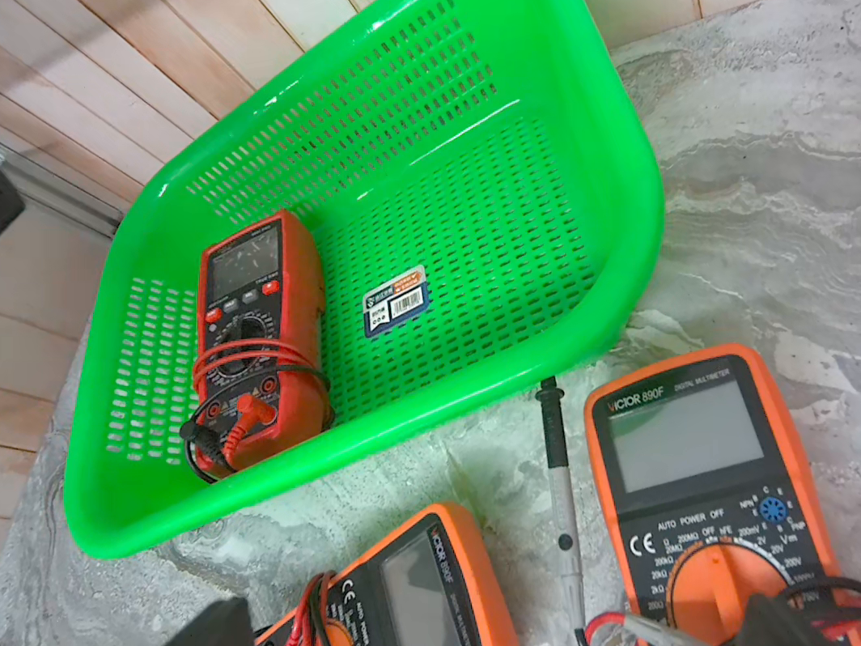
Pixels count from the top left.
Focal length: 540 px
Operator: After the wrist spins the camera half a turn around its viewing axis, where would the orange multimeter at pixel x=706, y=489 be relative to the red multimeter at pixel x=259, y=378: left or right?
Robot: Left
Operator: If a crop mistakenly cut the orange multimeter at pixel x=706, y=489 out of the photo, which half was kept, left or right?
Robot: Left
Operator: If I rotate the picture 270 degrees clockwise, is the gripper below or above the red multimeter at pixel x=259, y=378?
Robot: Above
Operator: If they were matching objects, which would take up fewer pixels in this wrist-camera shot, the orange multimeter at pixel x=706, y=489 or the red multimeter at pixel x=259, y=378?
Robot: The red multimeter
